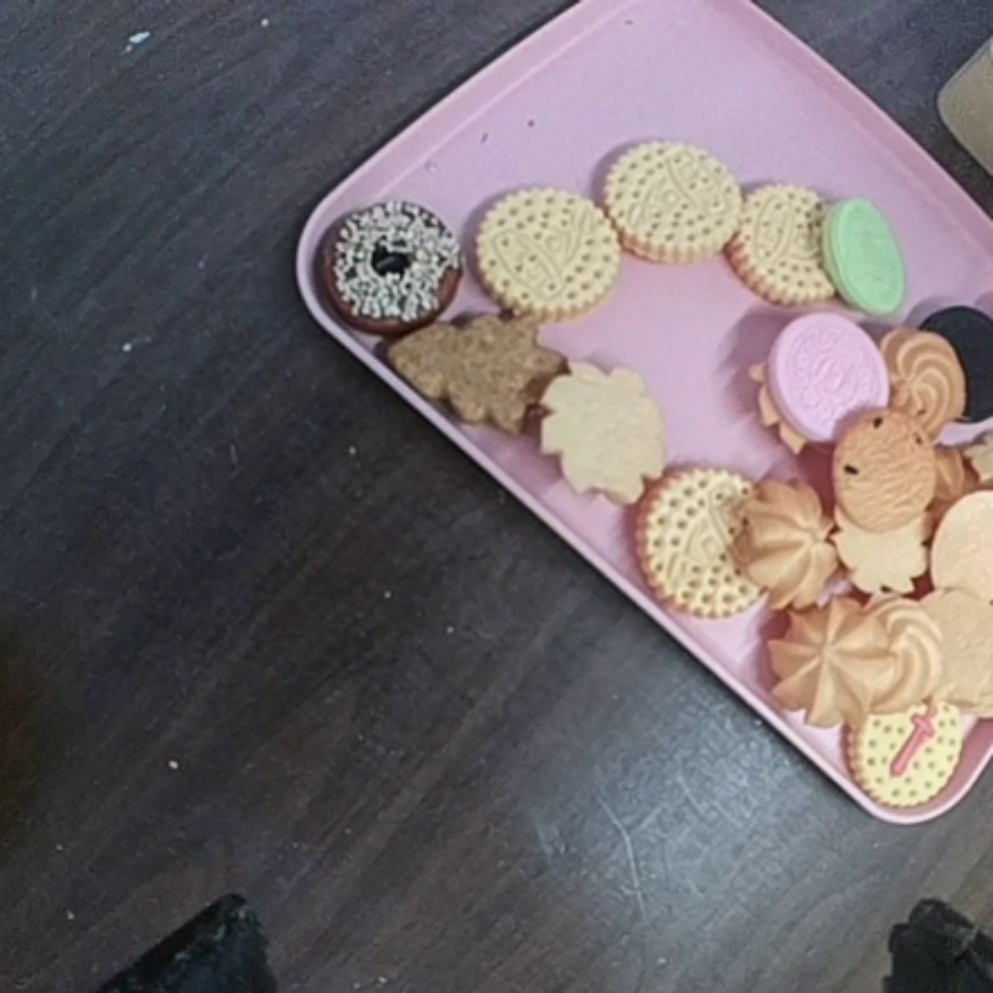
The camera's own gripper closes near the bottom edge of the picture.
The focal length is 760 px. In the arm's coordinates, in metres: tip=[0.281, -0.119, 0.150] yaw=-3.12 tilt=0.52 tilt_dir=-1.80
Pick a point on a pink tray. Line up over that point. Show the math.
Pink tray: at (621, 73)
Where the gripper would land: (517, 763)
Gap right in the picture: about 0.034 m
Gap up in the picture: about 0.252 m
Picture right, in the arm's axes = (cos(yaw), sin(yaw)) = (cos(-3.12), sin(-3.12)) = (-1.000, -0.022)
Picture up, in the arm's axes = (-sin(yaw), cos(yaw)) = (0.022, -1.000)
Move = gap right * picture right + gap up * picture up = 0.034 * (-1.000, -0.022) + 0.252 * (0.022, -1.000) = (-0.028, -0.253) m
Target = tip + move = (0.281, -0.119) + (-0.028, -0.253) = (0.253, -0.372) m
Length of the move = sqrt((-0.028)^2 + (-0.253)^2) = 0.255 m
Already lined up (within 0.02 m)? 0.255 >= 0.02, so no
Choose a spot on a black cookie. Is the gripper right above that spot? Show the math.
Black cookie: at (980, 342)
Where the gripper would land: (517, 763)
Gap right in the picture: about 0.173 m
Gap up in the picture: about 0.150 m
Picture right, in the arm's axes = (cos(yaw), sin(yaw)) = (cos(-3.12), sin(-3.12)) = (-1.000, -0.022)
Picture up, in the arm's axes = (-sin(yaw), cos(yaw)) = (0.022, -1.000)
Move = gap right * picture right + gap up * picture up = 0.173 * (-1.000, -0.022) + 0.150 * (0.022, -1.000) = (-0.170, -0.154) m
Target = tip + move = (0.281, -0.119) + (-0.170, -0.154) = (0.111, -0.273) m
Length of the move = sqrt((-0.170)^2 + (-0.154)^2) = 0.229 m
Lined up (within 0.02 m)? 0.229 >= 0.02, so no
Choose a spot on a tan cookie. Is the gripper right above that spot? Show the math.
Tan cookie: at (549, 257)
Where the gripper would land: (517, 763)
Gap right in the picture: about 0.007 m
Gap up in the picture: about 0.162 m
Picture right, in the arm's axes = (cos(yaw), sin(yaw)) = (cos(-3.12), sin(-3.12)) = (-1.000, -0.022)
Picture up, in the arm's axes = (-sin(yaw), cos(yaw)) = (0.022, -1.000)
Move = gap right * picture right + gap up * picture up = 0.007 * (-1.000, -0.022) + 0.162 * (0.022, -1.000) = (-0.003, -0.162) m
Target = tip + move = (0.281, -0.119) + (-0.003, -0.162) = (0.278, -0.281) m
Length of the move = sqrt((-0.003)^2 + (-0.162)^2) = 0.162 m
Lined up (within 0.02 m)? 0.162 >= 0.02, so no
